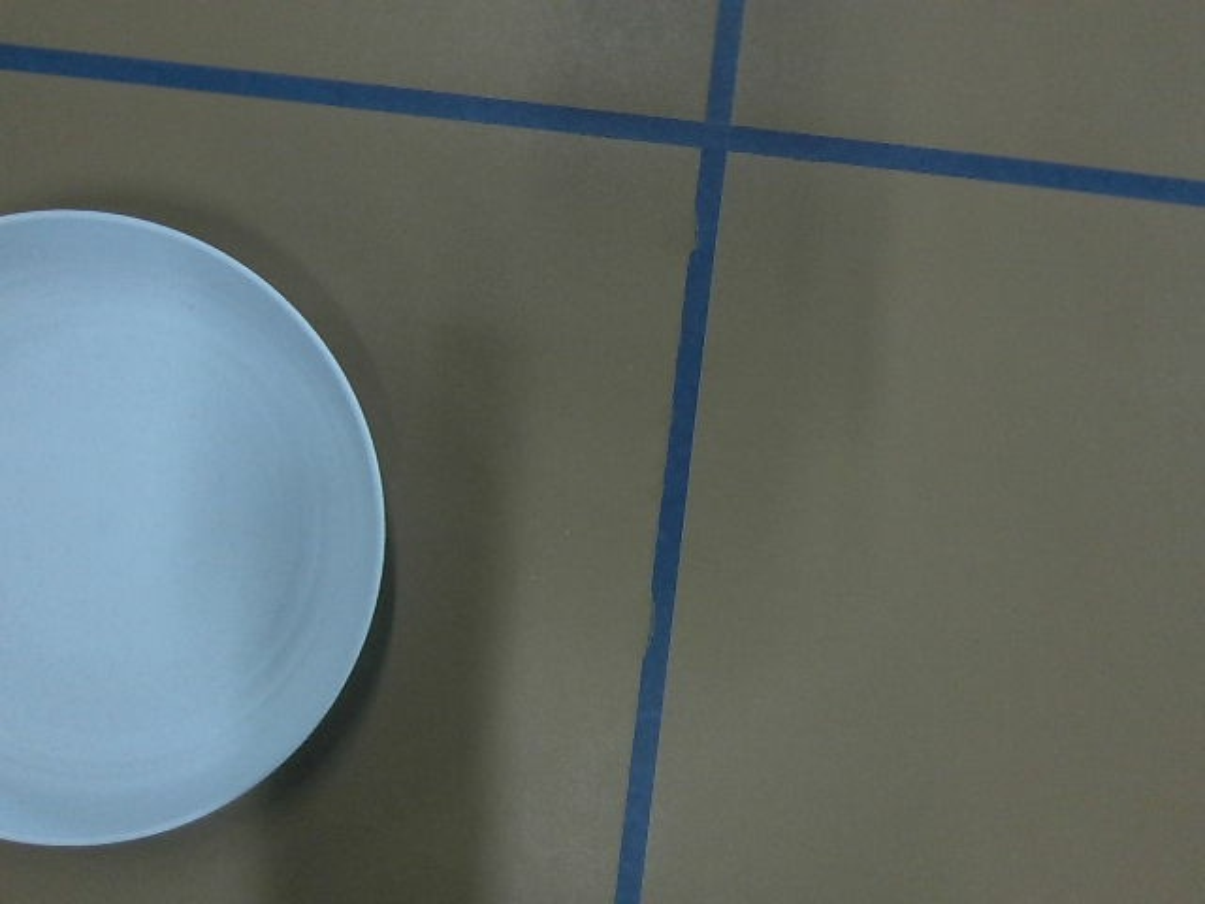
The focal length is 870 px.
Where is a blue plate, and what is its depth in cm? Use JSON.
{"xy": [153, 530], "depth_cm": 33.6}
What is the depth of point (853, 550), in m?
0.342
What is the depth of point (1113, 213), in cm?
34.2
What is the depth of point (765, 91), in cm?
33.9
